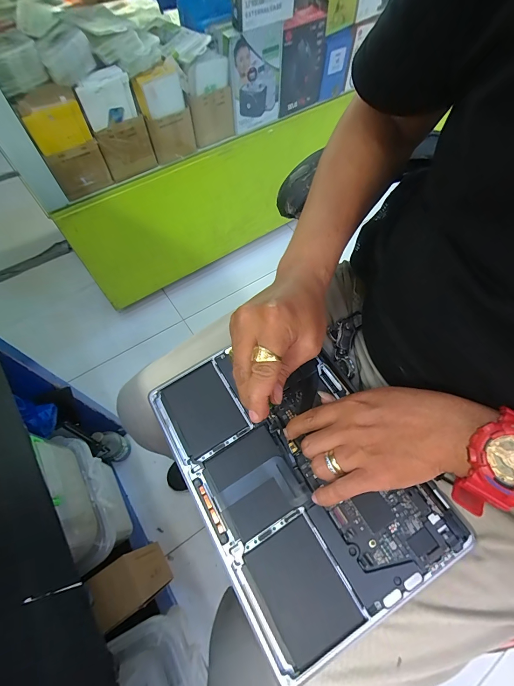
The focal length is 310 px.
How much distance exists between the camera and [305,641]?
0.267m

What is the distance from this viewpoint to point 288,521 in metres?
0.305

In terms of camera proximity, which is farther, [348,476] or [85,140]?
[85,140]

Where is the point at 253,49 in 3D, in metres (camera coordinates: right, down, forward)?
(-0.007, -0.706, 0.752)

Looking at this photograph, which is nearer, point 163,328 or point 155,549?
point 155,549

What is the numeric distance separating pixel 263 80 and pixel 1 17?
610 mm

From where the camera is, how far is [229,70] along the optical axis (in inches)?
29.64

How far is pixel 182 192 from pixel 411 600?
977 millimetres

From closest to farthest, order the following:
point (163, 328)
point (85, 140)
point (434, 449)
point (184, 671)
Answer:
point (434, 449)
point (184, 671)
point (85, 140)
point (163, 328)

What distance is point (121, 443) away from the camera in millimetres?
850

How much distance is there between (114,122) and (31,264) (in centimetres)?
86.7

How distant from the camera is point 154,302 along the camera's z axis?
1.158 meters

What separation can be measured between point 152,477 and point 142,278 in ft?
2.036

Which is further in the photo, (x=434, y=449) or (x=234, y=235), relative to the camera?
(x=234, y=235)

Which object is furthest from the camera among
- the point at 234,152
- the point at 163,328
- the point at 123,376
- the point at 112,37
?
the point at 163,328

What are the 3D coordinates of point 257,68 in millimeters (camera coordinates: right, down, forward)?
(1, -689, 785)

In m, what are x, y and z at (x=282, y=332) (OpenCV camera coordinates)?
(0.020, -0.008, 0.243)

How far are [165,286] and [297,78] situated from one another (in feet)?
2.456

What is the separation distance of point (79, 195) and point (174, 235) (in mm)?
306

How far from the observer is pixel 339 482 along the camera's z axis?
25.8 cm

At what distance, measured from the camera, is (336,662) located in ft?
0.852

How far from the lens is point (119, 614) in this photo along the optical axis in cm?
49.5

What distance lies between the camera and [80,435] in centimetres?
69.0
